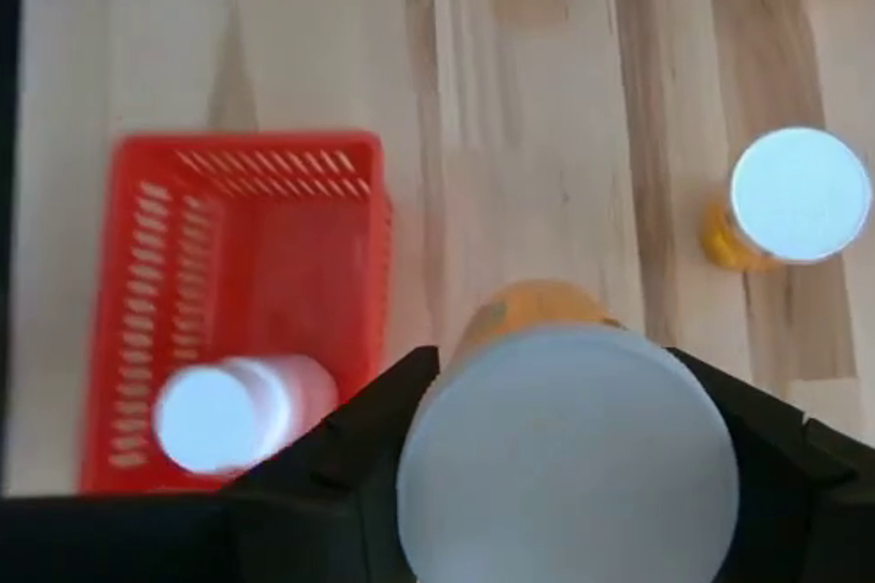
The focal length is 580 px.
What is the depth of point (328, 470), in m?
0.062
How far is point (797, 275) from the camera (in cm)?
25.1
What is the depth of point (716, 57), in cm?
26.5
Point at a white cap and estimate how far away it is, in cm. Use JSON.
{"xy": [799, 178], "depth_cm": 19.1}
